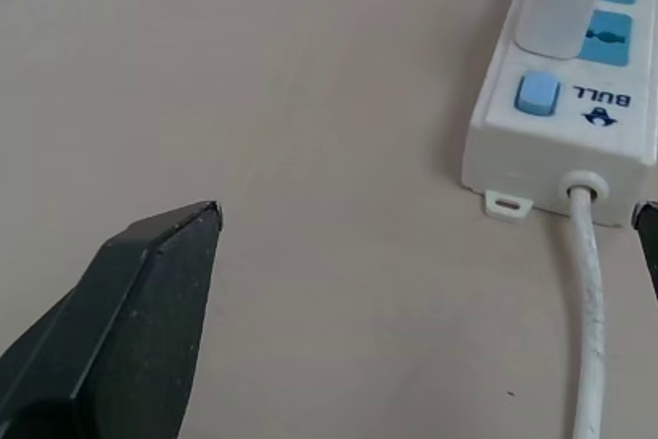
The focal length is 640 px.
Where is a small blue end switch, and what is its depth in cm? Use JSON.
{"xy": [538, 94], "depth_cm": 19.7}
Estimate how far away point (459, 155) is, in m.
0.228
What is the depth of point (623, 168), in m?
0.191
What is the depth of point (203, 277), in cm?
9.4
